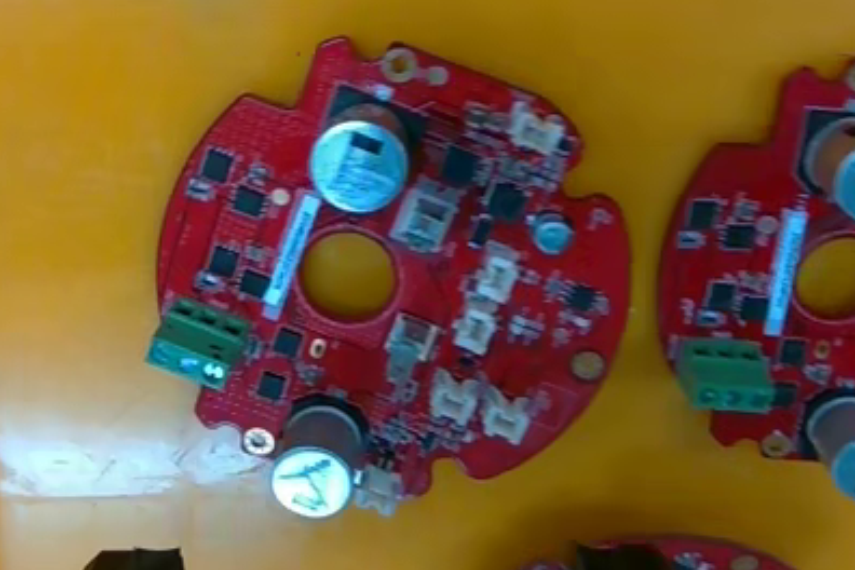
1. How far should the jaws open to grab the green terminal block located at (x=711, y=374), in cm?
1.8 cm
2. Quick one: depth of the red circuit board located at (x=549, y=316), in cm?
16.3 cm
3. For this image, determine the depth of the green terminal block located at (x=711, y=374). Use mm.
171 mm
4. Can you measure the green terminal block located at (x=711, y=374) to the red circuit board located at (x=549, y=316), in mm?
38 mm
